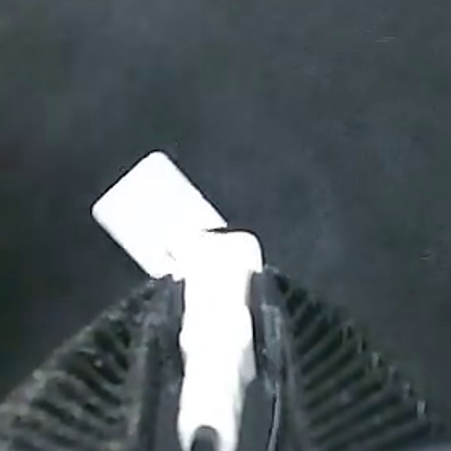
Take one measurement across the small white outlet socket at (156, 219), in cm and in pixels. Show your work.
Real size ~ 3.3 cm
Edge pixels: (125, 251), (192, 184)
Size in the image = sqrt((192 - 125)**2 + (251 - 184)**2) = 95 px
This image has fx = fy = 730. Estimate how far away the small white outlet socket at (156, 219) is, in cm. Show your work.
Depth = focal length * real size / size in the image = 730 * 3.3 / 95 = 25.4 cm
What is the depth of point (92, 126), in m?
0.263
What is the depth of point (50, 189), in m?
0.260
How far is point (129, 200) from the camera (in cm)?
25.3
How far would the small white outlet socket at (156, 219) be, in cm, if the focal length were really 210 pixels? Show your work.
Depth = focal length * real size / size in the image = 210 * 3.3 / 95 = 7.3 cm
